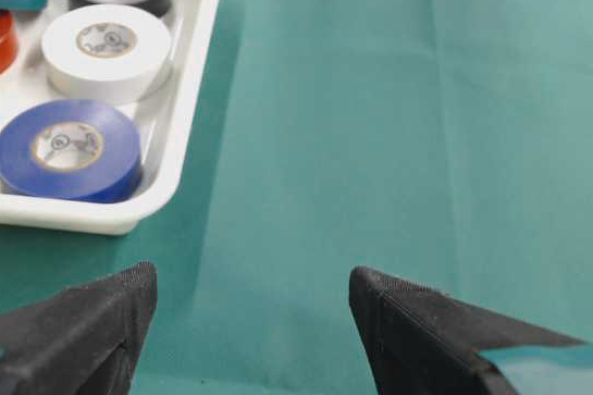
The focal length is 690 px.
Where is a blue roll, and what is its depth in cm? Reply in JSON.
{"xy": [66, 149], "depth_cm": 36.6}
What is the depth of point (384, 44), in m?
0.465
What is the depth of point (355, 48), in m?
0.461
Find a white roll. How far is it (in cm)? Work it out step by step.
Location: (106, 51)
Opposite edges: (44, 54), (169, 54)
Span in pixels = 169 - 44 = 125 px
True span ≈ 7.3 cm
Distance from the camera = focal length × true span / span in pixels = 690 × 7.3 / 125 = 40.3 cm
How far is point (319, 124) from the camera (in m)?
0.411
